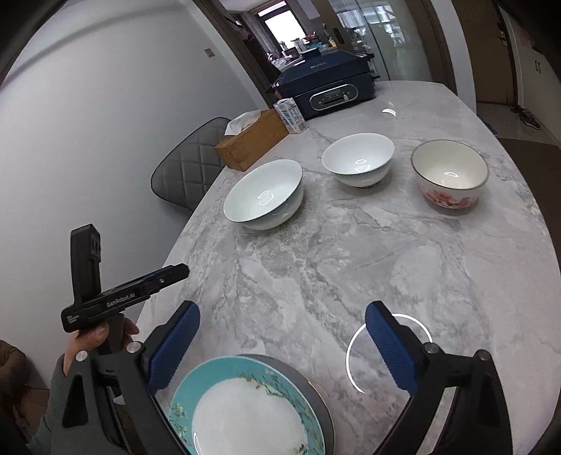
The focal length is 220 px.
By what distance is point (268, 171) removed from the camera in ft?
1.34

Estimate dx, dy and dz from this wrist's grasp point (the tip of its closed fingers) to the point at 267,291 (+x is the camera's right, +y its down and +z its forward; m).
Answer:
(-0.021, 0.033, 0.173)

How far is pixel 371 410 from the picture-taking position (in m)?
0.15

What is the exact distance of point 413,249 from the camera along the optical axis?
23.0cm

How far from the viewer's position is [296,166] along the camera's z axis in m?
0.35

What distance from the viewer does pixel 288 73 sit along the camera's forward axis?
51.8cm

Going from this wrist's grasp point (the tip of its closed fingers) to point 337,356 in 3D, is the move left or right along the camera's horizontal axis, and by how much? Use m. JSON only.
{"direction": "right", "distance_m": 0.059}

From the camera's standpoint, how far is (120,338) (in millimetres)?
187

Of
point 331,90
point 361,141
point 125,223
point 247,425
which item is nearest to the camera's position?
point 247,425

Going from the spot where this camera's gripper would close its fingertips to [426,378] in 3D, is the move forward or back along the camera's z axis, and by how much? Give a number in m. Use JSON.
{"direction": "back", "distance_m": 0.078}

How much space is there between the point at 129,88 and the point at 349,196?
1162mm

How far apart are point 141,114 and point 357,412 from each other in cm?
126.3

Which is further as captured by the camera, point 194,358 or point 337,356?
point 194,358

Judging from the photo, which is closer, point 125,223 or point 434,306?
point 434,306

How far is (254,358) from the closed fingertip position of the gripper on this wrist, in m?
0.12

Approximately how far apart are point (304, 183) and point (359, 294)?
0.831ft

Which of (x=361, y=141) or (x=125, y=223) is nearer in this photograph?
(x=361, y=141)

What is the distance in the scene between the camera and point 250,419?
0.19 meters

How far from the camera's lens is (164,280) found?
0.22 meters

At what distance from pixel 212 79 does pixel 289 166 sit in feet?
4.49

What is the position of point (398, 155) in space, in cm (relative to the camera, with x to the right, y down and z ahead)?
(21.9, -16.5, 33.6)

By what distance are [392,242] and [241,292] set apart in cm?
23.1

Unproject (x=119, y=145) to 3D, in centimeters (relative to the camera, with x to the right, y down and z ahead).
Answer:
(-72.7, -44.0, 69.0)

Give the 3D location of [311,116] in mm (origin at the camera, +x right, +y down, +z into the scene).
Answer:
(95, -399, 588)

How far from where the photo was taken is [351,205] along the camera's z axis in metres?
0.32

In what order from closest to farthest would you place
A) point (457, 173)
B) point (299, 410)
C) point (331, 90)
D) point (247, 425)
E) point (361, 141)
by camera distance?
1. point (299, 410)
2. point (247, 425)
3. point (457, 173)
4. point (361, 141)
5. point (331, 90)

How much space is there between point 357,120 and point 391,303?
484 mm
